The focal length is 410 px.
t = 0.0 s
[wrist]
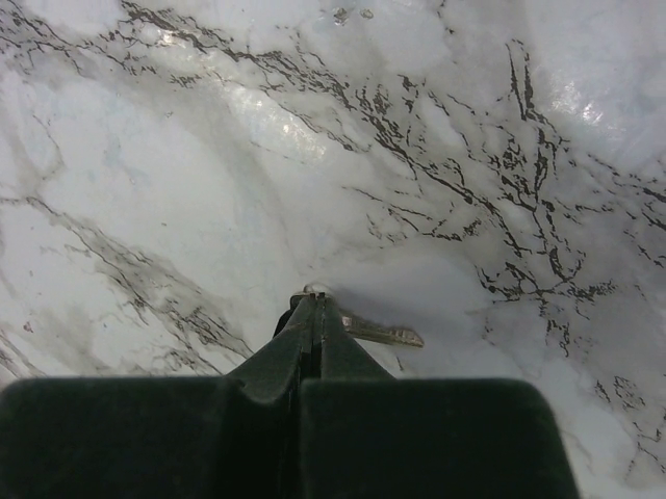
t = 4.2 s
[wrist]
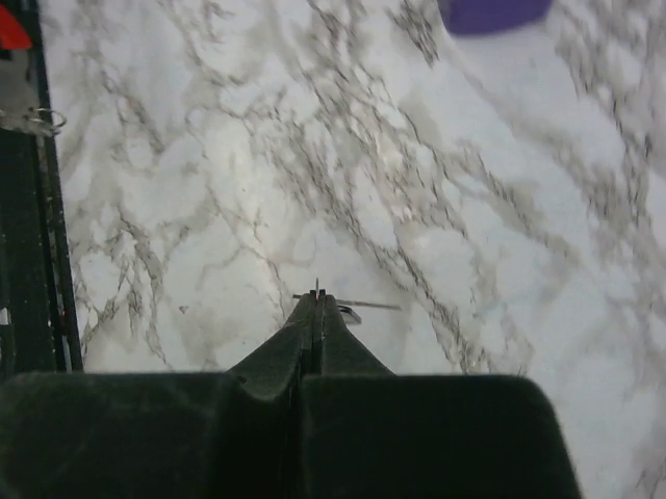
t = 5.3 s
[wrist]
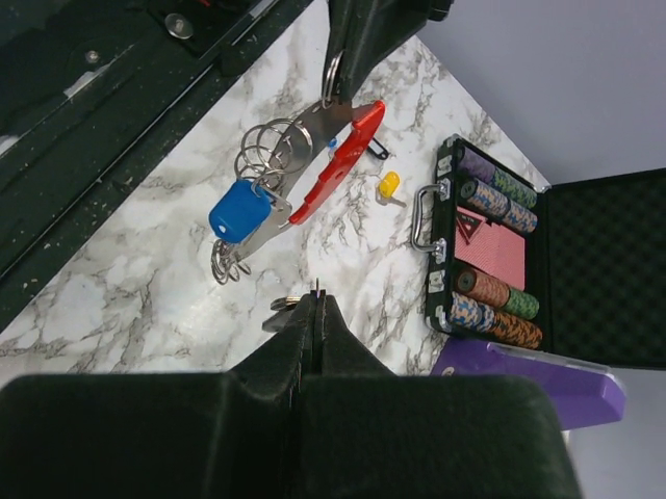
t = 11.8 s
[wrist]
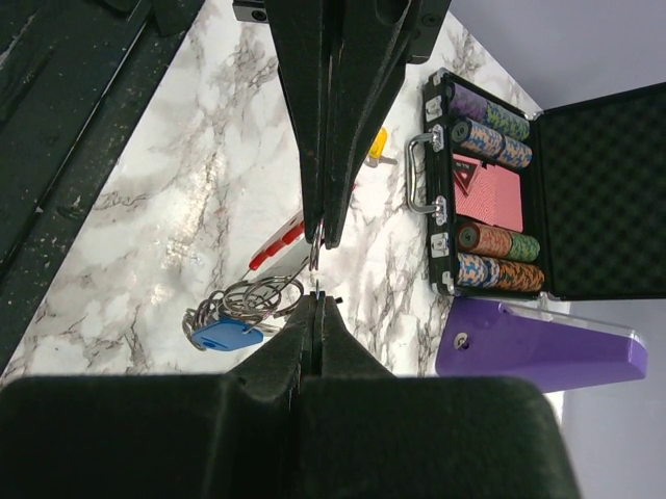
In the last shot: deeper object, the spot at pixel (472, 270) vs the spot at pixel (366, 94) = spot at pixel (472, 270)
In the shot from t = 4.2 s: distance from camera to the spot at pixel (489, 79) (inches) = 13.3
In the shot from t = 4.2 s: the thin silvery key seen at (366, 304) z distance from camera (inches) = 12.8
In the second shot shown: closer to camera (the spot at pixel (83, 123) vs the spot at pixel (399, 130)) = spot at pixel (399, 130)
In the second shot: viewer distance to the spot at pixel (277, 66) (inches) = 15.0
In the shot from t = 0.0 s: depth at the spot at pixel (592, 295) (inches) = 4.9
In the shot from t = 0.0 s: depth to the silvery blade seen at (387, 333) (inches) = 6.1
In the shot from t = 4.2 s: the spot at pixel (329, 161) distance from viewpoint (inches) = 13.9
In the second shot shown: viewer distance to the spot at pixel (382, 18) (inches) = 14.5
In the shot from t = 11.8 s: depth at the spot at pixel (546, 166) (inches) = 25.0
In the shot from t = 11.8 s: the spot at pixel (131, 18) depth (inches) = 13.8
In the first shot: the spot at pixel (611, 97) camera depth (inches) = 4.1
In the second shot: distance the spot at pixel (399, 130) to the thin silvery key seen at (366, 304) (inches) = 5.9
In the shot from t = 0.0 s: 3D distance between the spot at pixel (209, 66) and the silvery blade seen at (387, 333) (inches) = 4.5
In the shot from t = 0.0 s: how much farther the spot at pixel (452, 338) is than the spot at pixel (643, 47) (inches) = 1.9
